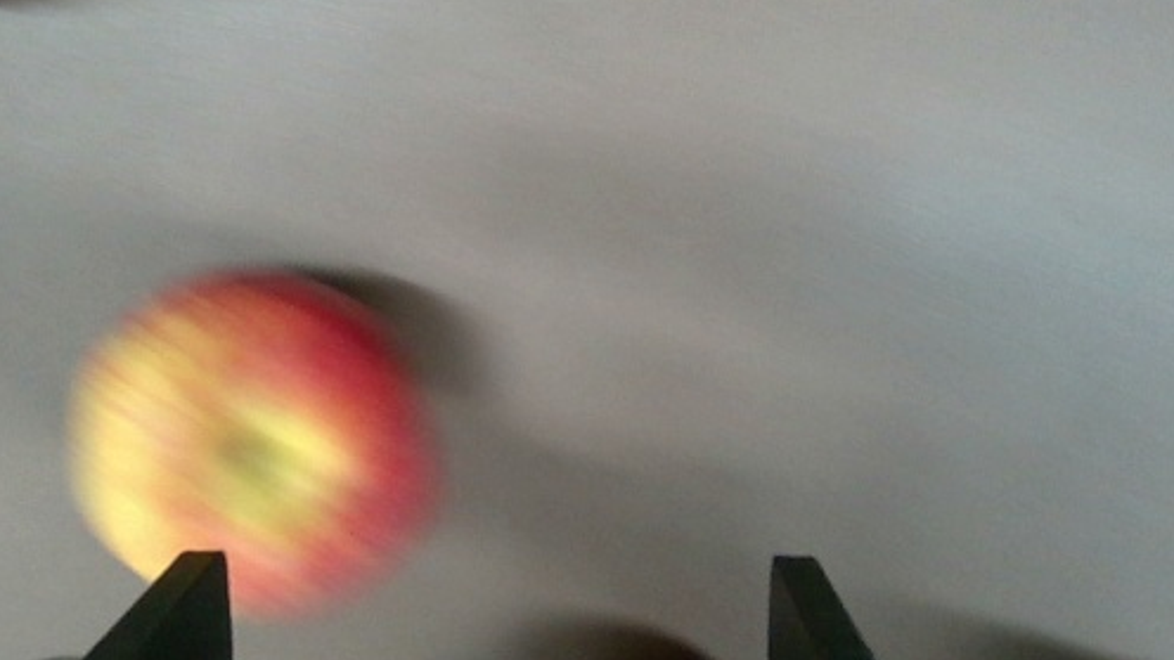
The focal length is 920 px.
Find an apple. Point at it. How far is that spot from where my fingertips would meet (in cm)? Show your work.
Where the fingertips would meet: at (499, 605), depth ≈ 16.4 cm
Apple: at (247, 415), depth ≈ 18.6 cm
Ahead = object depth - fingertip depth = 18.6 - 16.4 = 2.2 cm
Right of the fingertips ≈ -5.3 cm
Down from the fingertips ≈ -3.0 cm
Total distance = √(ahead² + right² + down²) = √(2.2² + (-5.3)² + (-3.0)²) = 6.5 cm
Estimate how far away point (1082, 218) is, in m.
0.25
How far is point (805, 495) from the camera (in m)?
0.26
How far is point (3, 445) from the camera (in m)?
0.24
